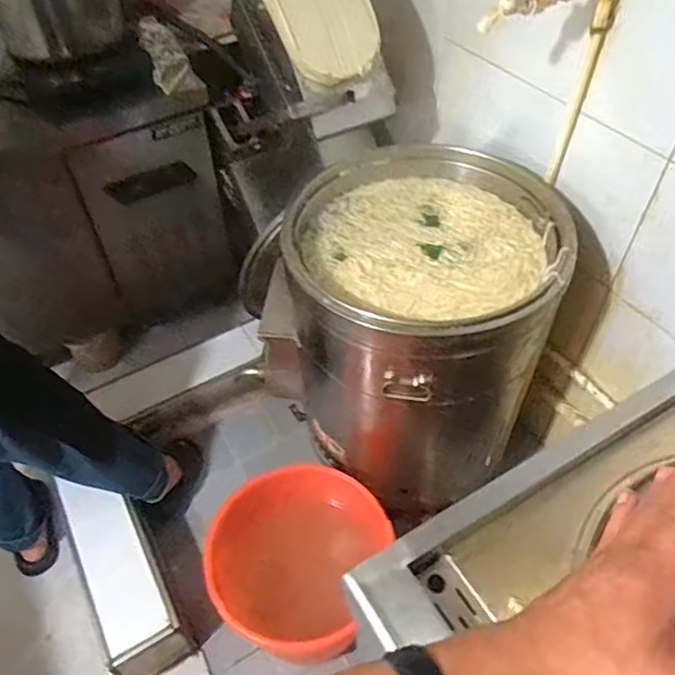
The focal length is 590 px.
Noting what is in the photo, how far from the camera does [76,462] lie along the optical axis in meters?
1.336

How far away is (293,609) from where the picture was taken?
3.956ft

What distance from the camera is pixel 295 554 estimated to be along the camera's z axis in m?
1.210

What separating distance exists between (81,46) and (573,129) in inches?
42.67

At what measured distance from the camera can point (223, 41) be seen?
1.438 metres

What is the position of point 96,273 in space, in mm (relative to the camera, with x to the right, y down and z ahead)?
(-645, -172, 1557)

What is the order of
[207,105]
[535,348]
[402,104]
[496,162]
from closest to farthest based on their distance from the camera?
1. [535,348]
2. [496,162]
3. [207,105]
4. [402,104]

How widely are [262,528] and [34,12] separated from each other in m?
1.173

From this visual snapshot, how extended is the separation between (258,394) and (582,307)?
34.62 inches

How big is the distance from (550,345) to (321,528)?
2.158ft

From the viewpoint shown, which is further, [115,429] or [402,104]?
[402,104]

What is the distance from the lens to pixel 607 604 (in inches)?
12.95

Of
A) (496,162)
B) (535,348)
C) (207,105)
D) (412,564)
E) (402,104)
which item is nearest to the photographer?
(412,564)

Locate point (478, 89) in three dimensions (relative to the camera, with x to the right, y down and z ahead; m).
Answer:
(0.303, -0.534, 1.282)

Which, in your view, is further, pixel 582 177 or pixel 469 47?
pixel 469 47

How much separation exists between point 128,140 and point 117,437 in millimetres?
687

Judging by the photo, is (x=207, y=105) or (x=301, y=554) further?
(x=207, y=105)

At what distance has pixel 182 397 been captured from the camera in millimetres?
1532

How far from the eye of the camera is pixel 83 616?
1.332m

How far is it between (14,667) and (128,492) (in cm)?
43.9

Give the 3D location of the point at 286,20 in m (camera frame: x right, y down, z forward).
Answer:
(-0.094, -0.584, 1.083)

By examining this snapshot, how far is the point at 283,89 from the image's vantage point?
1.203 m

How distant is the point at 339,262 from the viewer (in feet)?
3.620
